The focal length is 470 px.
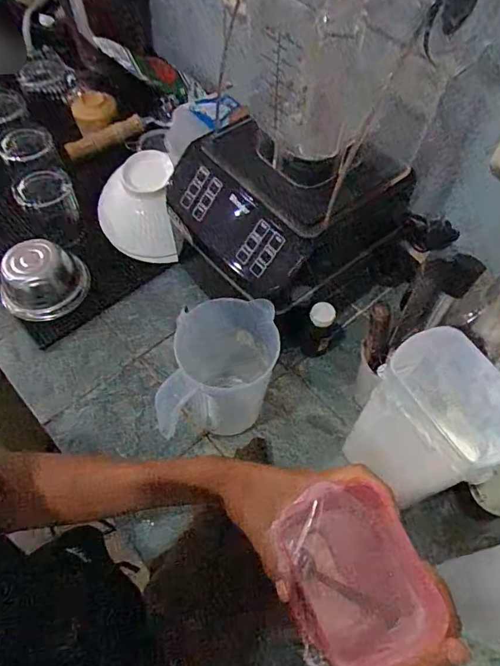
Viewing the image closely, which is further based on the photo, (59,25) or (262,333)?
(59,25)

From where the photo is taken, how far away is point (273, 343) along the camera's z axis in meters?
0.548

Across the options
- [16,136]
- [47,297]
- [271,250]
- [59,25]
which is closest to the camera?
[271,250]

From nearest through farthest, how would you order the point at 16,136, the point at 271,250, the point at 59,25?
the point at 271,250 → the point at 16,136 → the point at 59,25

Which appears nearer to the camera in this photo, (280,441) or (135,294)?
(280,441)

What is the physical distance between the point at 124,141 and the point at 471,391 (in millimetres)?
719

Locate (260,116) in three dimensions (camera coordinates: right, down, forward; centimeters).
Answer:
(1.1, -22.5, 50.7)

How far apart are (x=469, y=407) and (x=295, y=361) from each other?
26.7cm

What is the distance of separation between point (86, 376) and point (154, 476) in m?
0.277

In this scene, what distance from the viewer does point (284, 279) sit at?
0.568 m

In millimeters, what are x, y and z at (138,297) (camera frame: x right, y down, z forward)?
(-168, -53, 713)

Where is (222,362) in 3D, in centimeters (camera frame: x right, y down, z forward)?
(-3.3, 3.6, 56.8)

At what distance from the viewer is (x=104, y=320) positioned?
2.259 ft

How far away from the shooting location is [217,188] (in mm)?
572

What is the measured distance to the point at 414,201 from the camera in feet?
2.385

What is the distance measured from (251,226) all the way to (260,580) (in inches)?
16.26

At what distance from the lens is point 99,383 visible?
0.639m

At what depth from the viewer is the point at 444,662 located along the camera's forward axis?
0.294 meters

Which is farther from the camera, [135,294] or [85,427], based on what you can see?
[135,294]

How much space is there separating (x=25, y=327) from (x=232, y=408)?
1.077ft

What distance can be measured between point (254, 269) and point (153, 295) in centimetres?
22.2

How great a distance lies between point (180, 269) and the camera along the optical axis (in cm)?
74.9

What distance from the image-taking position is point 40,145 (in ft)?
2.444
